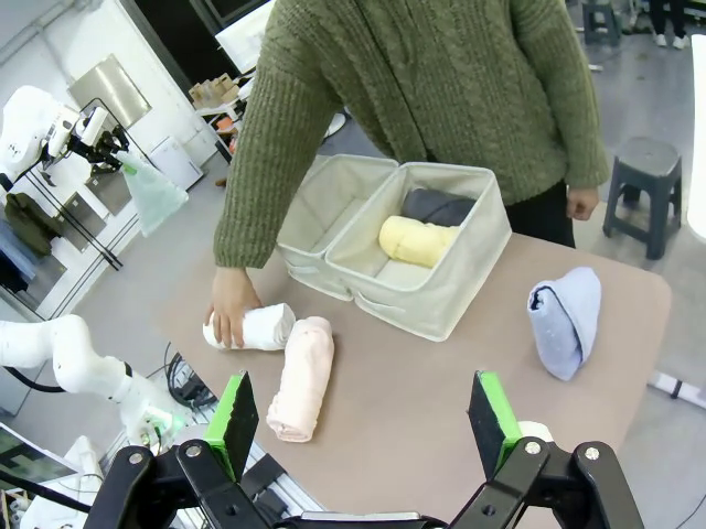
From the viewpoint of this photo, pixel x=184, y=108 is 396 centimetres away.
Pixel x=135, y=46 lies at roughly 333 centimetres from the camera.
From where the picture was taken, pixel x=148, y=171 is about 79 centimetres away.
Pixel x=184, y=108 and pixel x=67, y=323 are 392 centimetres apart.
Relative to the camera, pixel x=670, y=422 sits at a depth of 104 centimetres.
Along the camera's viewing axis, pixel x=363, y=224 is 75 centimetres out.
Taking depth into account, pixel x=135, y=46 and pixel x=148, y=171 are 385 centimetres apart.
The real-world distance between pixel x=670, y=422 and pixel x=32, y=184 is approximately 497 centimetres.
